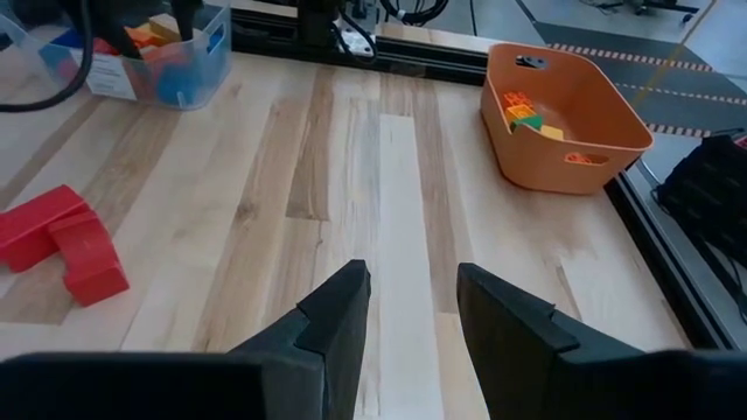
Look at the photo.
Current distance from fingertips to the red block near x=27, y=244, in m?
Answer: 0.304 m
